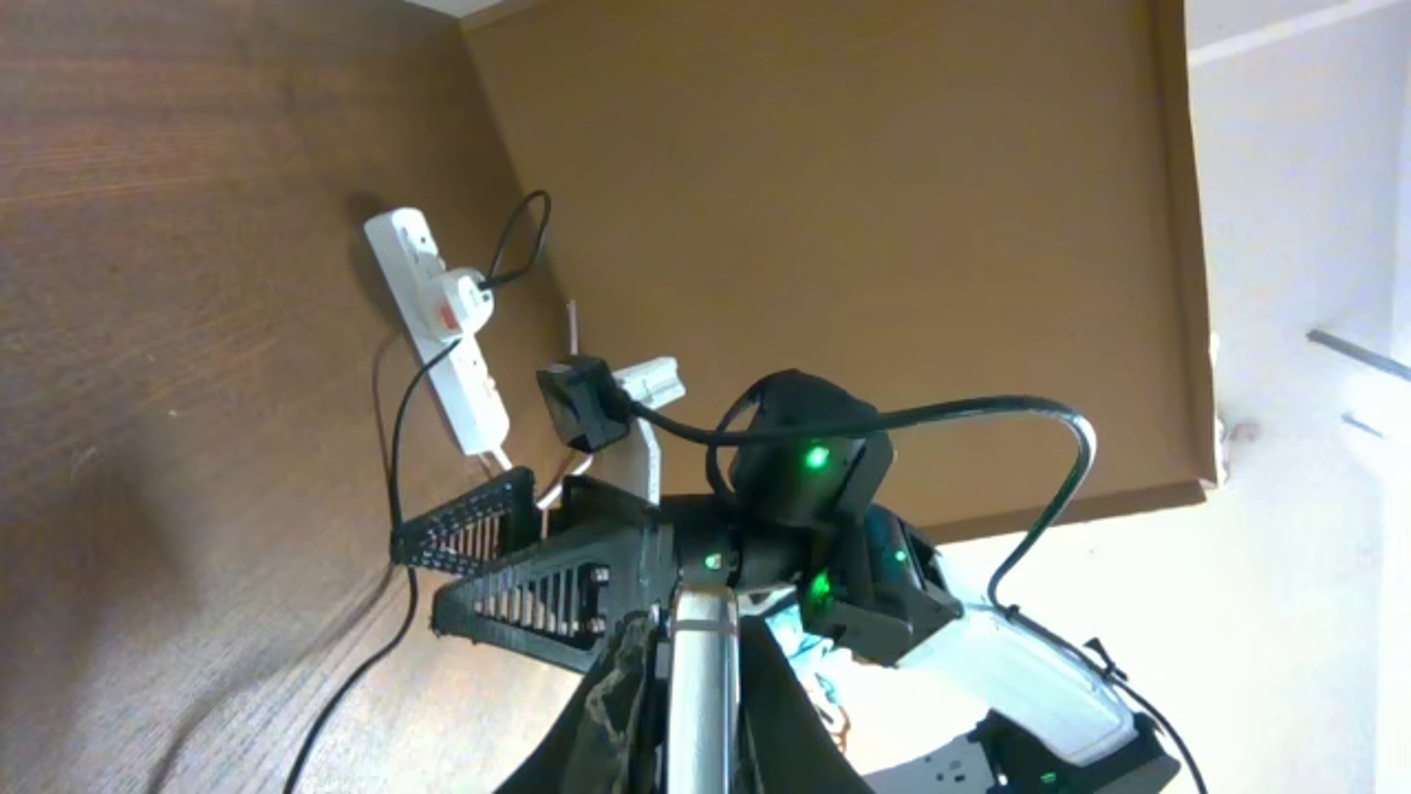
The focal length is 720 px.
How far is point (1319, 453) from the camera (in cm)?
242.8
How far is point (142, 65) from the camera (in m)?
0.38
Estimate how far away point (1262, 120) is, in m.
2.02
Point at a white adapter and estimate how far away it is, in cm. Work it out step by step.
Position in the image: (444, 301)
Edges: (404, 209), (504, 437)
Size in pixels = √((504 - 404)² + (437 - 209)²) = 249 px
True size ≈ 20.3 cm
Distance = focal length × true size / size in pixels = 720 × 20.3 / 249 = 58.7 cm
